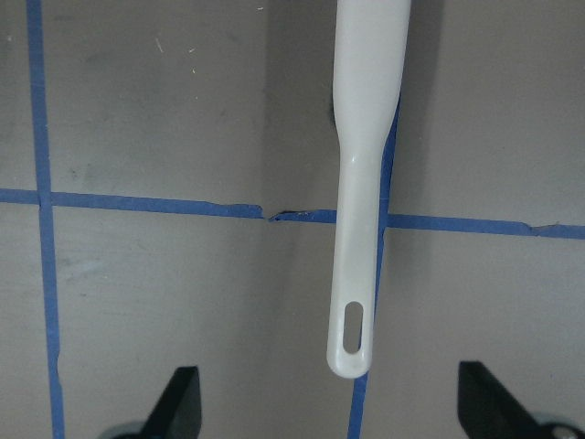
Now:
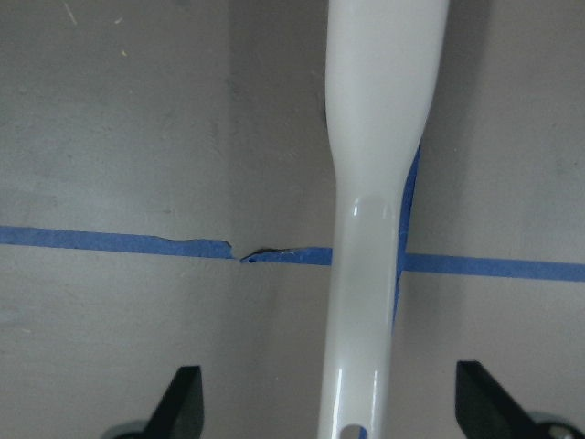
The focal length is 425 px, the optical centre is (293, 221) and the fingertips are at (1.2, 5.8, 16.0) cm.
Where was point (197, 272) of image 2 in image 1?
[237, 229]
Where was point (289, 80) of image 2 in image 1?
[306, 90]
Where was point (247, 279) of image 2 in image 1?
[273, 234]
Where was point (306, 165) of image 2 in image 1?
[317, 149]
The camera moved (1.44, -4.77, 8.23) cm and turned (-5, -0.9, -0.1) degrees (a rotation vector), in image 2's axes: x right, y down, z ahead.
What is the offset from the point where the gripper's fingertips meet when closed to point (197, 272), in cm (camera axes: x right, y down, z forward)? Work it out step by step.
Match in image 1: (237, 229)
Lens distortion: small
With the camera's turn undone = (237, 229) rotated by (5, 0.9, 0.1) degrees = (244, 192)
Shift in y = 192 - 272 = -80 px
Pixels from centre = 192 - 221 = -29 px
Depth = (focal length * move down - pixels from centre * move ahead) / shift = (425 * (-4.77) - (-29) * 8.23) / (-80) = (-2027.25 - (-238.67)) / (-80) = -1788.58 / (-80) = 22.4 cm
Right of the camera = (x - centre x) * depth / focal length = (197 - 293) * 22.4 / 425 = -5.1 cm
Down from the camera = (y - centre y) * depth / focal length = (272 - 221) * 22.4 / 425 = 2.7 cm
From the fingertips = (right, down, depth) - fingertips = (-5.1, 2.7, 22.4) - (1.2, 5.8, 16.0) = (-6.3, -3.1, 6.4) cm
Between the fingers? no
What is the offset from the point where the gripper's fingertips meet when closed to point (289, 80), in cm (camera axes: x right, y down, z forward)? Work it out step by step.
Match in image 1: (306, 90)
Lens distortion: small
With the camera's turn undone = (306, 90) rotated by (5, 0.9, 0.1) degrees = (313, 48)
Shift in y = 48 - 80 = -32 px
Pixels from centre = 48 - 221 = -173 px
Depth = (focal length * move down - pixels from centre * move ahead) / shift = (425 * (-4.77) - (-173) * 8.23) / (-32) = (-2027.25 - (-1423.79)) / (-32) = -603.46 / (-32) = 18.9 cm
Right of the camera = (x - centre x) * depth / focal length = (289 - 293) * 18.9 / 425 = -0.2 cm
Down from the camera = (y - centre y) * depth / focal length = (80 - 221) * 18.9 / 425 = -6.3 cm
From the fingertips = (right, down, depth) - fingertips = (-0.2, -6.3, 18.9) - (1.2, 5.8, 16.0) = (-1.4, -12.1, 2.9) cm
Between the fingers? no
